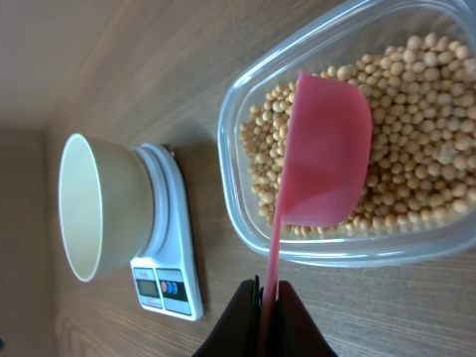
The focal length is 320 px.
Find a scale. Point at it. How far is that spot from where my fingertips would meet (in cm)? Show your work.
Where the fingertips would meet: at (266, 296), depth: about 9.5 cm
Scale: at (164, 267), depth: about 38.9 cm
Forward = object depth - fingertip depth = 38.9 - 9.5 = 29.4 cm
Right of the fingertips: about -12.5 cm
Down from the fingertips: about 7.3 cm
Distance = sqrt(forward^2 + right^2 + down^2) = sqrt(29.4^2 + (-12.5)^2 + 7.3^2) = 32.8 cm
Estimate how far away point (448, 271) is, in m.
0.184
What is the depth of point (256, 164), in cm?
20.7
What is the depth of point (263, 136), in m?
0.207
